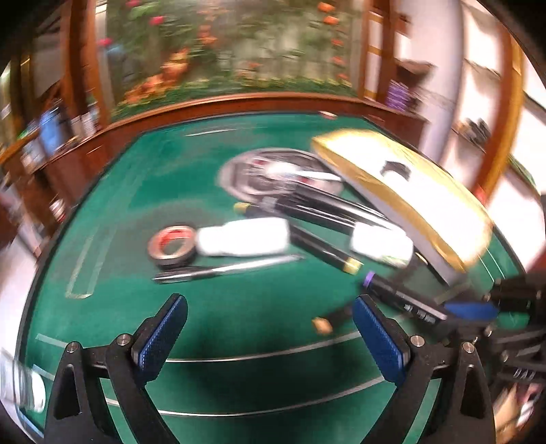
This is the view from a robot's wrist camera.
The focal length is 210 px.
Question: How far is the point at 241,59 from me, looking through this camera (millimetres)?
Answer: 944 mm, roughly.

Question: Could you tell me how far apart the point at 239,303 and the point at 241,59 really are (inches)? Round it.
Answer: My estimate is 55 in.

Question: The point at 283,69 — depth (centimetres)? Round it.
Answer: It's 104 cm away.

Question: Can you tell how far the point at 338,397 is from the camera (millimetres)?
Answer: 114 mm or so.

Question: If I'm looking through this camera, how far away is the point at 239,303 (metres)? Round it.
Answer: 0.17 m from the camera.

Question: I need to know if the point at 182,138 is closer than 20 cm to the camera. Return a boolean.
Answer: False

